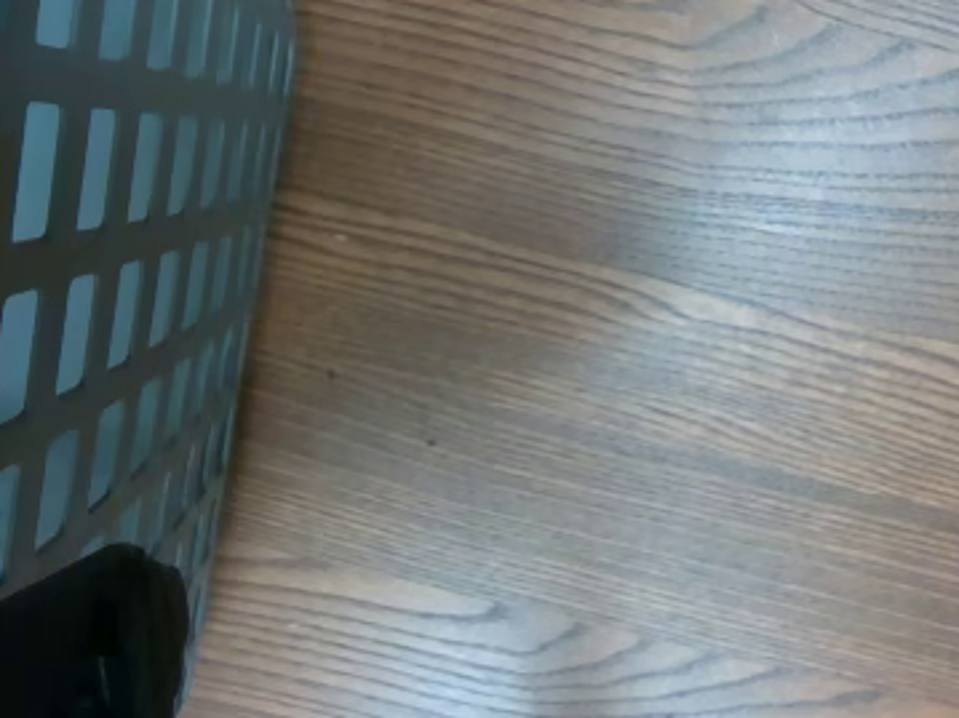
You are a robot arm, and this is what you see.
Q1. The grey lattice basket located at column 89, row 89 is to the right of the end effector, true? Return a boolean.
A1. false

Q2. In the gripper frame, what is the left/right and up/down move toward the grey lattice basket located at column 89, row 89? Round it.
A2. To center the grey lattice basket located at column 89, row 89 on the tool axis, the gripper moves 10cm left and 3cm up.

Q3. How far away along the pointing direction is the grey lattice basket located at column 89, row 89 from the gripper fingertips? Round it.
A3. Ignoring sideways offset, the grey lattice basket located at column 89, row 89 is ahead of the fingertips along the gripper's axis by 10cm.

